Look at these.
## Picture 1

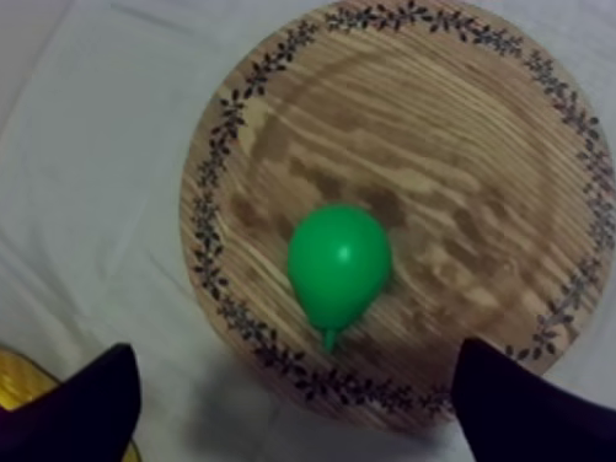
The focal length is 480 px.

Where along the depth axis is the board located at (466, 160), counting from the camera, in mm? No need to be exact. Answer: 340
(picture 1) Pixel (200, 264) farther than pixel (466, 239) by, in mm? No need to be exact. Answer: 51
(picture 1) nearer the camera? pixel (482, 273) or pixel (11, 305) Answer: pixel (482, 273)
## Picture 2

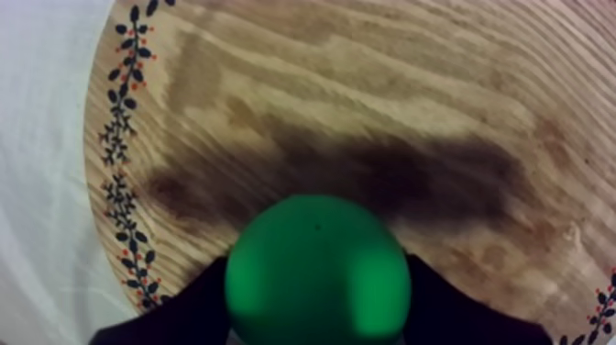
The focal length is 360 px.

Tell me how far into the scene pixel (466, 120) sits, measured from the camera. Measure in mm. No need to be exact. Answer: 147
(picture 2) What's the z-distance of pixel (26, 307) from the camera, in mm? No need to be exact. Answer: 231
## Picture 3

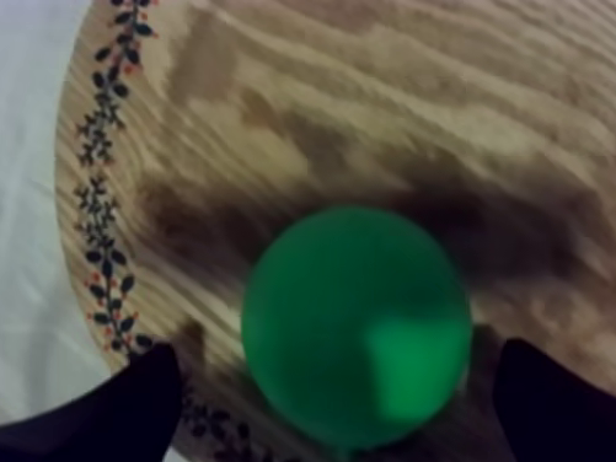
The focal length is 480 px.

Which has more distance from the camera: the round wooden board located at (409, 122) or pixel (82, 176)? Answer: pixel (82, 176)
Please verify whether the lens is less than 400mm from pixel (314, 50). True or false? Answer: true
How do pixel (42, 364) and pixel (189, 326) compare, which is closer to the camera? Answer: pixel (189, 326)
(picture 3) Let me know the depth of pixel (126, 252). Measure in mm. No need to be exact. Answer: 203
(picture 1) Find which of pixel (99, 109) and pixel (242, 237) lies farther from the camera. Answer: pixel (99, 109)
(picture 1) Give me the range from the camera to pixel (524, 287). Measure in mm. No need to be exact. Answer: 319
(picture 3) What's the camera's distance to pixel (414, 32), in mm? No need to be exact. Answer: 163
